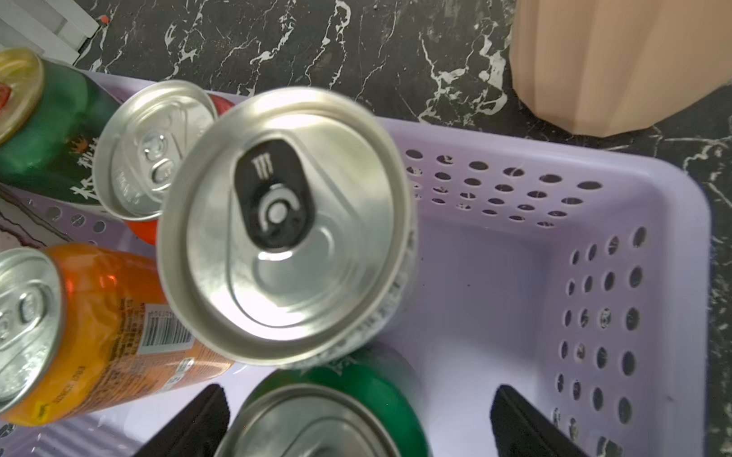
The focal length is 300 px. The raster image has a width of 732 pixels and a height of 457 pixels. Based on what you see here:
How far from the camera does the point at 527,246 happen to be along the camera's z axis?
190mm

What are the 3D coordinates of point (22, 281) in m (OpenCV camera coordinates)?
(-0.130, 0.019, 0.112)

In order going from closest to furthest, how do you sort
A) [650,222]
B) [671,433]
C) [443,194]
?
[671,433], [650,222], [443,194]

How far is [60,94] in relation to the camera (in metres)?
0.145

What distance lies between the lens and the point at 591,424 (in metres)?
0.119

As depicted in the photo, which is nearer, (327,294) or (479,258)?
(327,294)

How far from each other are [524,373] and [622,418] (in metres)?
0.066

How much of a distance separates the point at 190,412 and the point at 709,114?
30.7 cm

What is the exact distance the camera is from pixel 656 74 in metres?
0.136

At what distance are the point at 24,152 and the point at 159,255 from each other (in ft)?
0.471

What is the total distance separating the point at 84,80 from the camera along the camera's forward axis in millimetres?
156

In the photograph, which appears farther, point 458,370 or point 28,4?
point 28,4

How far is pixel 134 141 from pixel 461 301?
0.601 ft

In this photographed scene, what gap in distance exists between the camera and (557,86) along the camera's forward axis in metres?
0.171

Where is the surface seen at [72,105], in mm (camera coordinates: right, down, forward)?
(-146, -57, 147)

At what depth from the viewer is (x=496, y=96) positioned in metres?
0.222

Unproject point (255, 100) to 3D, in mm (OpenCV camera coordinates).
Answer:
(-26, -28, 70)

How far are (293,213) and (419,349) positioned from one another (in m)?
0.152

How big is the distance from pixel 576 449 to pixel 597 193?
3.86 inches

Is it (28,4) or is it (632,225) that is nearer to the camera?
(632,225)

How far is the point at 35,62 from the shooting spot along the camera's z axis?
0.145 meters

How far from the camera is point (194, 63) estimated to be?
0.287 m

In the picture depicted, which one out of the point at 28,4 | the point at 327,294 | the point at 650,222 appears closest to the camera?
the point at 327,294
